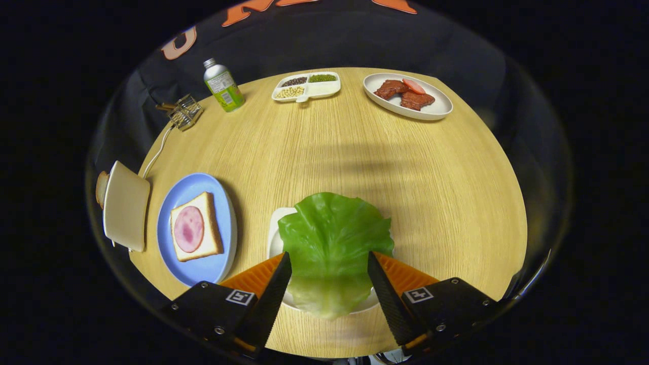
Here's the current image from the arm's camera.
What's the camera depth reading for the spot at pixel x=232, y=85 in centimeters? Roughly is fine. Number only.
27

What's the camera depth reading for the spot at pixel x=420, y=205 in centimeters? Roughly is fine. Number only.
19

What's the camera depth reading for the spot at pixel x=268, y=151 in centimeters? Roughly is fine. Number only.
25

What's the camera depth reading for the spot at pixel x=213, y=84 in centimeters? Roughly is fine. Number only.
23

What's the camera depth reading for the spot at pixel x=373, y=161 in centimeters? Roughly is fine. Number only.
22

